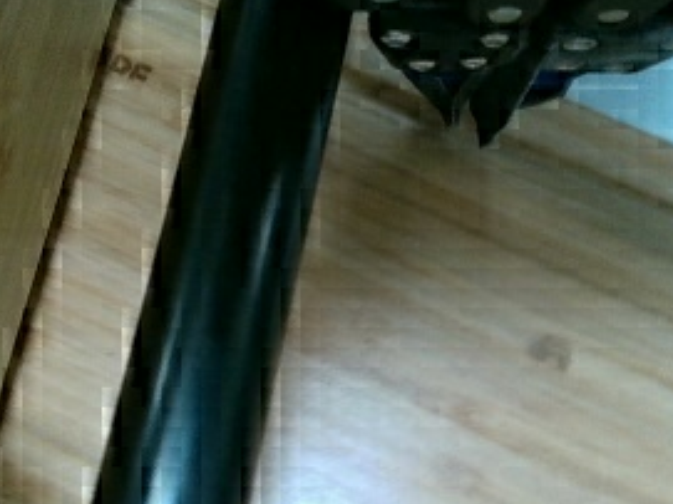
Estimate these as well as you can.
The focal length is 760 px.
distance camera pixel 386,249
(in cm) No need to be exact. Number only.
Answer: 19
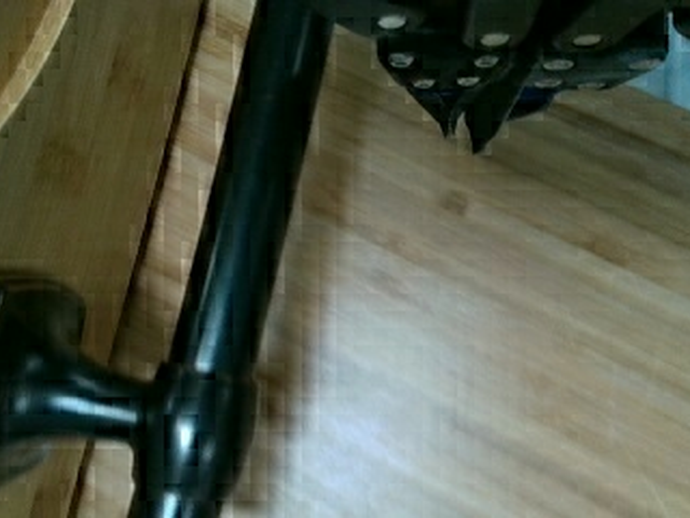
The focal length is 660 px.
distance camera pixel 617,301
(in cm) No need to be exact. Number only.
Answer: 22
